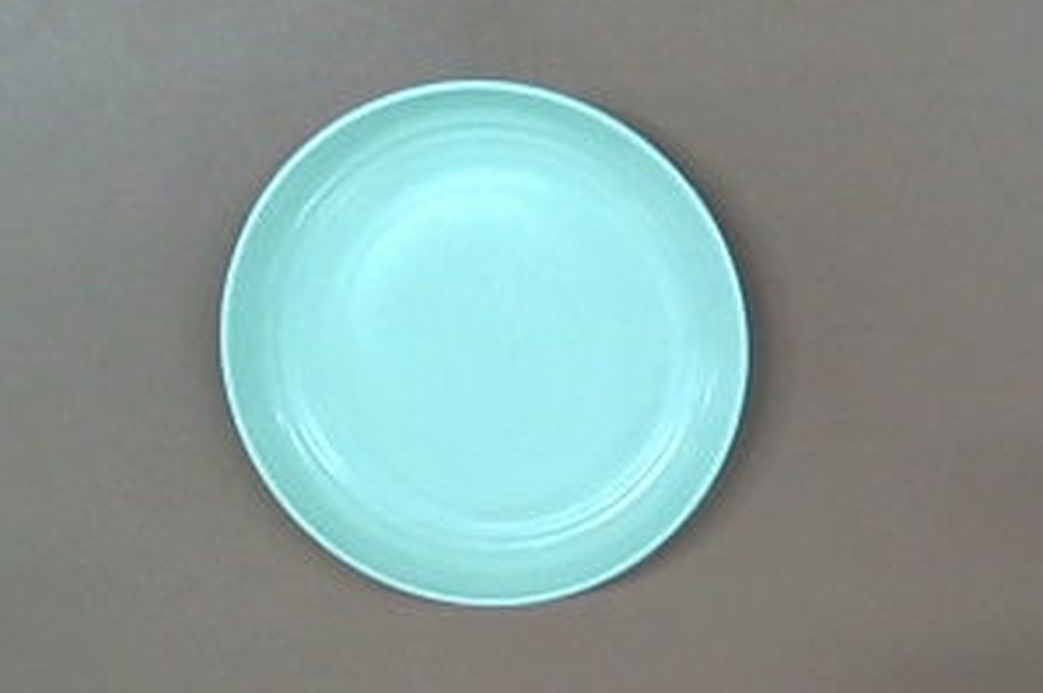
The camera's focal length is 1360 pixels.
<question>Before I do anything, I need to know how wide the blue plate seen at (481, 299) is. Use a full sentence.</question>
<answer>Width-wise, the blue plate seen at (481, 299) comes in at 19.8 centimetres.</answer>
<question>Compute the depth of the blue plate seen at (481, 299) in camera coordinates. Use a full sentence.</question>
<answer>The blue plate seen at (481, 299) has a depth from the camera of 52.5 centimetres.</answer>
